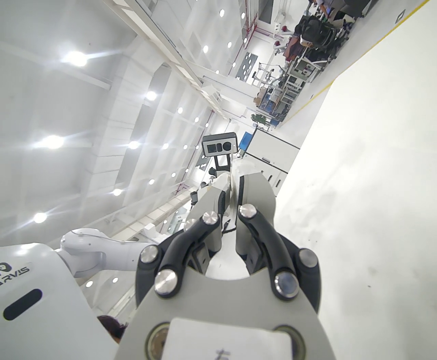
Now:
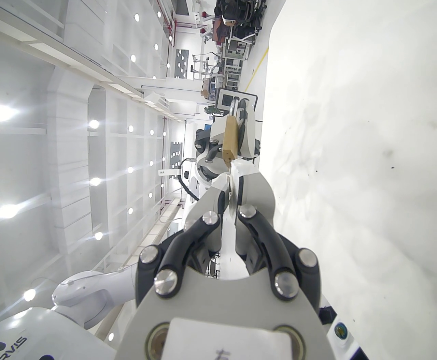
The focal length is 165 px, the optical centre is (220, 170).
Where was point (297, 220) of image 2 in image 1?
hidden
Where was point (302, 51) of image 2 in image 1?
[350, 117]
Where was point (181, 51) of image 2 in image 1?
[251, 55]
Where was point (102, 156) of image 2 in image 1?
[147, 126]
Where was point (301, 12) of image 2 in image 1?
[365, 79]
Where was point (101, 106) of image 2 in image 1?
[163, 82]
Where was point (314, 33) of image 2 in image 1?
[365, 108]
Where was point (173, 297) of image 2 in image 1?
on the gripper
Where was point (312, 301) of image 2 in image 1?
on the gripper
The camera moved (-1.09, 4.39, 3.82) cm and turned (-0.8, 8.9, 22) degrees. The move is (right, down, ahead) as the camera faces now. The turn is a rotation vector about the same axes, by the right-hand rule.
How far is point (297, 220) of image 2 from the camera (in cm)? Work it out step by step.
Match in image 1: hidden, so can't triangulate
Depth by eye ≈ 29.4 cm
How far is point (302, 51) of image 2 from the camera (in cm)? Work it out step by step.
Match in image 1: (350, 117)
Lens distortion: too large to triangulate
Depth by eye ≈ 31.2 cm
